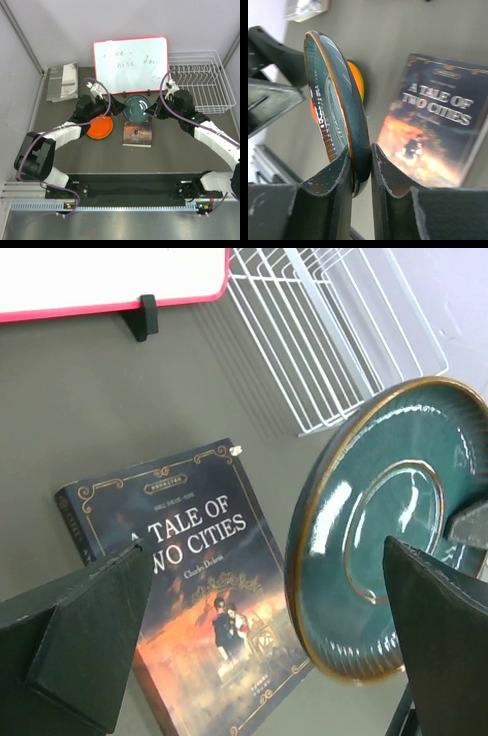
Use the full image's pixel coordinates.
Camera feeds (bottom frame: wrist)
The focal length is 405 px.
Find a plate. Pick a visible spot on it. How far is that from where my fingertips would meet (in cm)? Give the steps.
Where the fingertips would meet: at (265, 548), depth ≈ 14.9 cm
Plate: at (392, 526), depth ≈ 18.9 cm
Forward = object depth - fingertip depth = 18.9 - 14.9 = 4.0 cm
Right of the fingertips ≈ 6.0 cm
Down from the fingertips ≈ -0.5 cm
Straight-line distance = √(forward² + right² + down²) = √(4.0² + 6.0² + (-0.5)²) = 7.2 cm
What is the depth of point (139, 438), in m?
0.32
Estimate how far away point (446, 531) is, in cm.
20.9
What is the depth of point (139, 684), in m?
0.26
